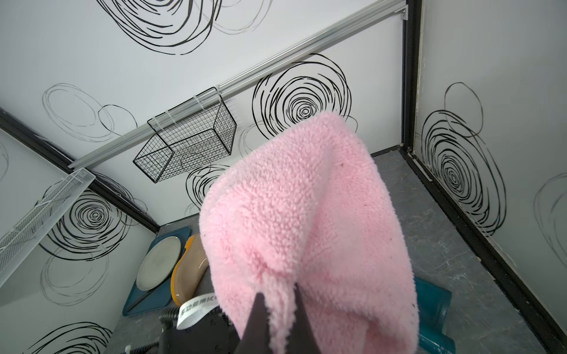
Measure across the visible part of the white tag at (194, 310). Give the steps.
Physical size ≈ 2.8 cm
Opposite edges: (188, 300), (201, 319)
Size in the image = √((201 − 188)² + (319 − 300)²) = 23 px
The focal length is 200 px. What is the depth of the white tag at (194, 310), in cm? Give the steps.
Depth = focal length × physical size ÷ size in the image = 200 × 2.8 ÷ 23 = 24.3 cm
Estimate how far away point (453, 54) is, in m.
0.418
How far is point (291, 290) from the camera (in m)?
0.073
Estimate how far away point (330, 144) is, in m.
0.114
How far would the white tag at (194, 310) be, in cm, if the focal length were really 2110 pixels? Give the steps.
Depth = focal length × physical size ÷ size in the image = 2110 × 2.8 ÷ 23 = 256.9 cm
